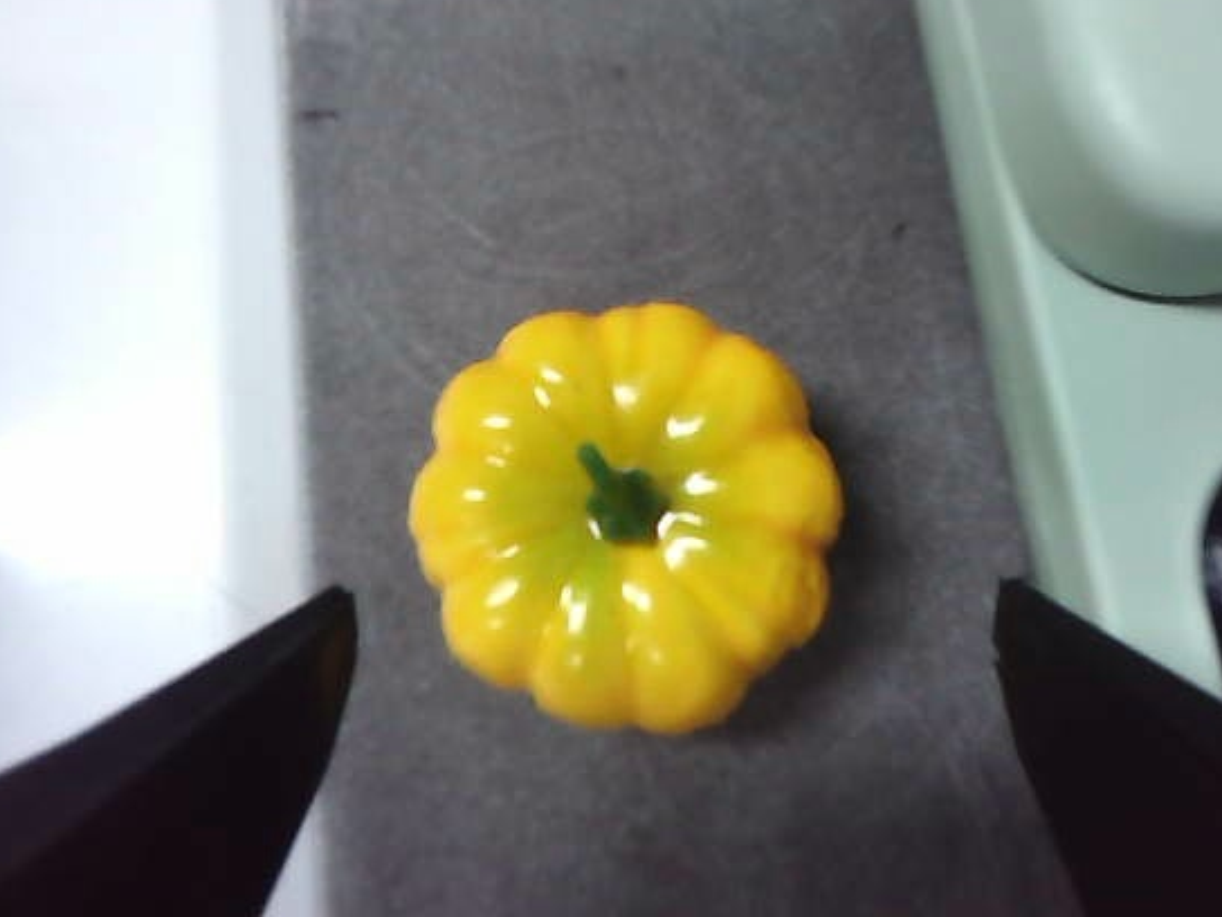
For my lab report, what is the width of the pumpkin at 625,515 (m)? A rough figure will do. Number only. 0.07
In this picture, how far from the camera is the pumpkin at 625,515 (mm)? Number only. 167
